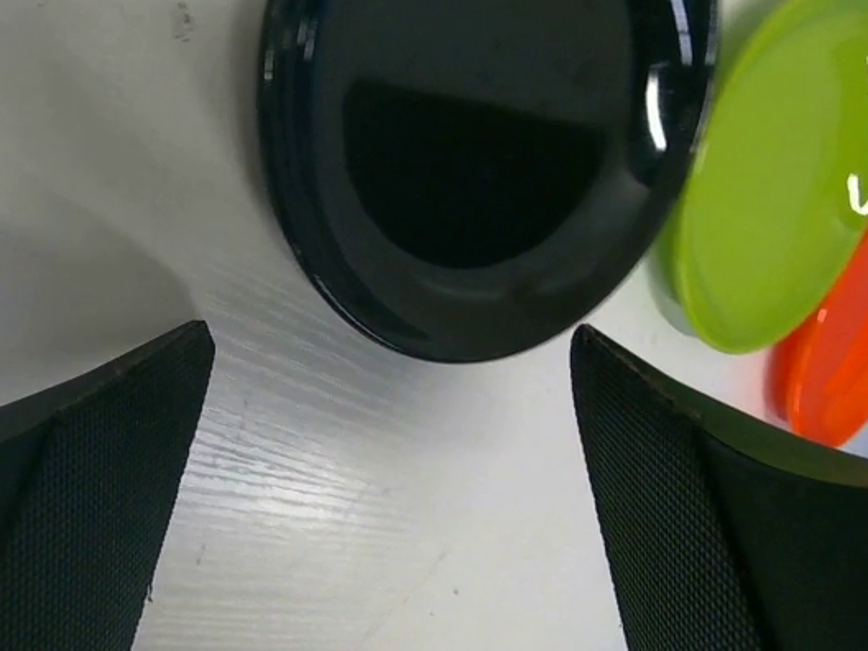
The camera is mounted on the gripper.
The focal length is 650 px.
**Report fingertip-to-lime green plate at 780,199 range. Answer in metres. Number only.**
0.210

**How far away along the pointing direction is the orange plate at 837,367 from the gripper fingertips? Answer in metres. Number only.**
0.108

**gripper has to go right for the orange plate at 837,367?**
Yes.

